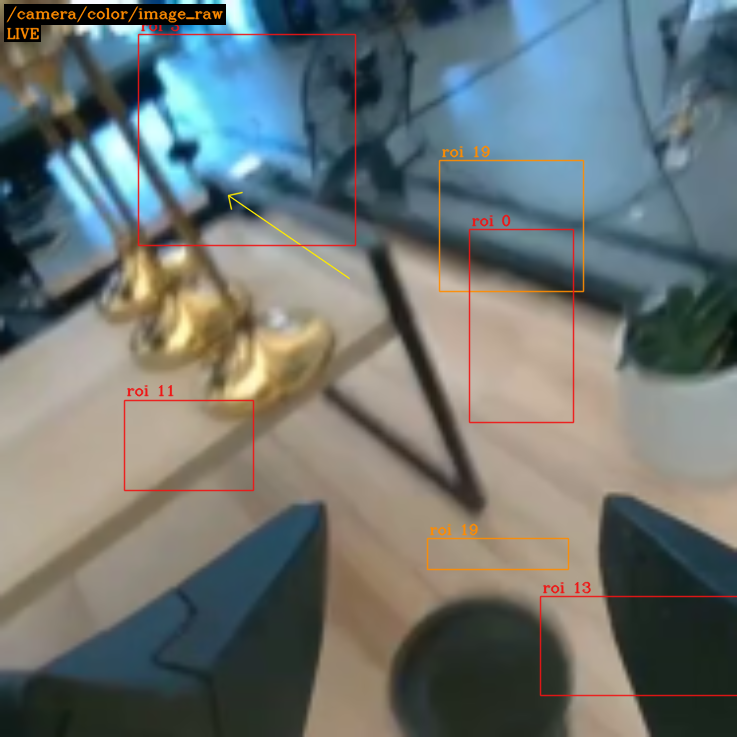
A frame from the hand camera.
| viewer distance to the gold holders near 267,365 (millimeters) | 304 |
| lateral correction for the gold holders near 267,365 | left |
